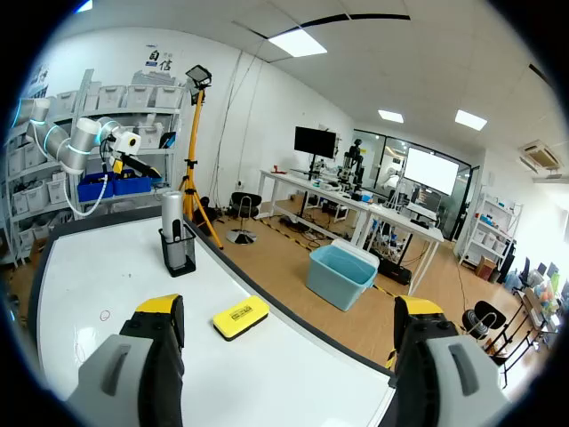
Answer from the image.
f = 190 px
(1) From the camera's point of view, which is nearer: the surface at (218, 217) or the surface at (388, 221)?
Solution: the surface at (388, 221)
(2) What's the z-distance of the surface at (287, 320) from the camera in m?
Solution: 0.3 meters
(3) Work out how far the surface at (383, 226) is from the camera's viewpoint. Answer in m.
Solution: 2.6 meters
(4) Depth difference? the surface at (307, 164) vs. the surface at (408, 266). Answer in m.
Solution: 1.9 meters
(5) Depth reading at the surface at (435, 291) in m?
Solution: 1.7 meters
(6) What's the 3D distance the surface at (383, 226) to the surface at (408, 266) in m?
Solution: 0.7 meters
